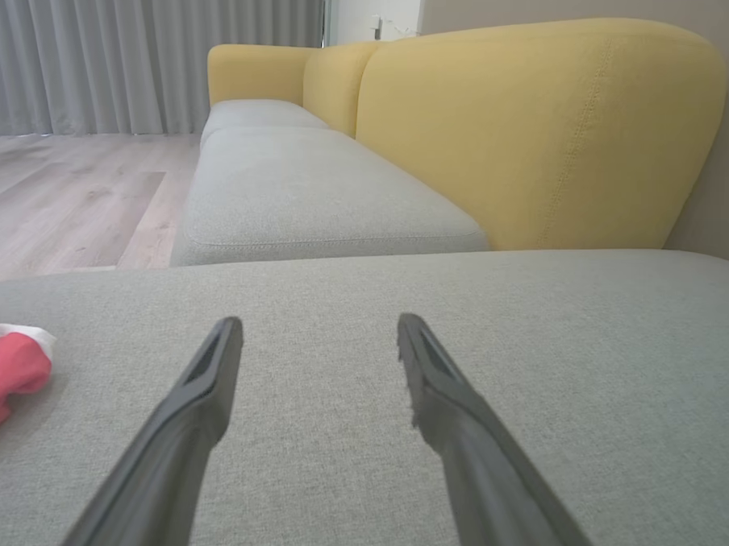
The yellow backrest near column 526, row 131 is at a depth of 72 centimeters.
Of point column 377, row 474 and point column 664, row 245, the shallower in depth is point column 377, row 474.
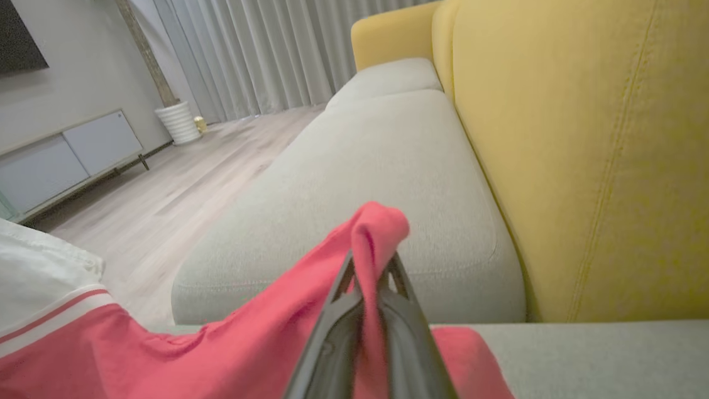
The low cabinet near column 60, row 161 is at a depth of 198 centimeters.
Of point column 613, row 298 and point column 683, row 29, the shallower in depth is point column 683, row 29.
